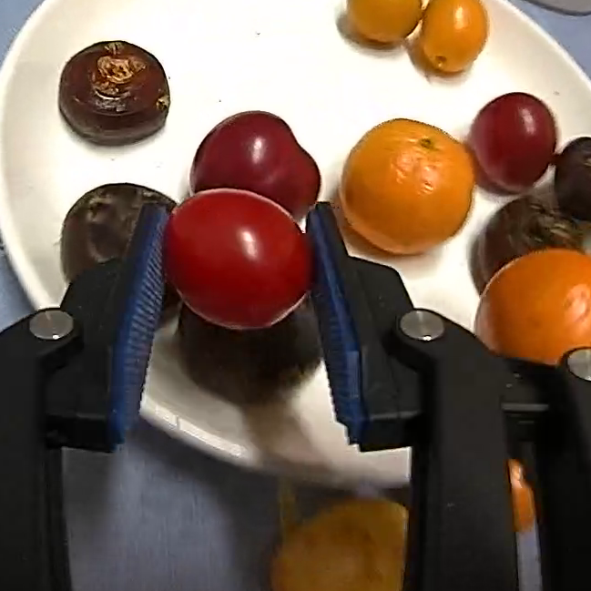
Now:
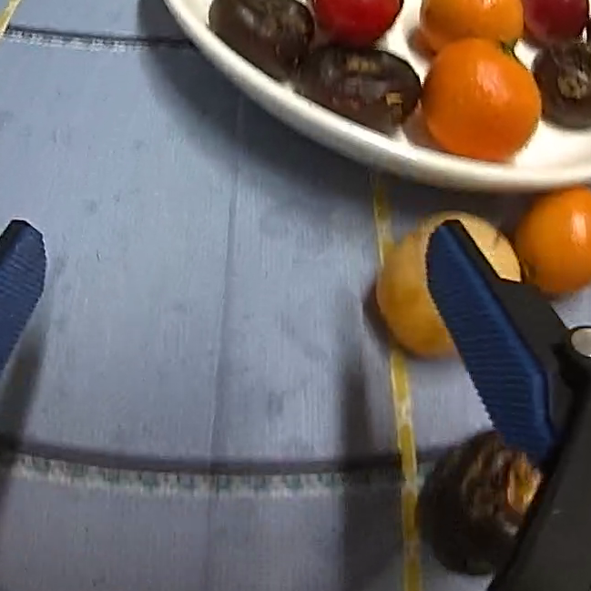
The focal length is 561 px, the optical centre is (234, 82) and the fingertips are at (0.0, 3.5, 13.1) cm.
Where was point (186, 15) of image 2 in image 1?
[20, 252]
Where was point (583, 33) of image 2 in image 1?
[548, 172]
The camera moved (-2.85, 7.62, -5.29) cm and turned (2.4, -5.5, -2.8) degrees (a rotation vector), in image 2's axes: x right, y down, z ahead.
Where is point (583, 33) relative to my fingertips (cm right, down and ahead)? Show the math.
In image 1: (548, 172)
Lens distortion: too large to triangulate
Estimated depth ~ 24.1 cm
Right of the camera ~ 17.5 cm
Down from the camera ~ -2.5 cm
Offset = (right, down, depth) - fingertips = (17.5, -2.5, 24.1) - (0.0, 3.5, 13.1) = (17.5, -6.0, 11.0) cm
Between the fingers? no
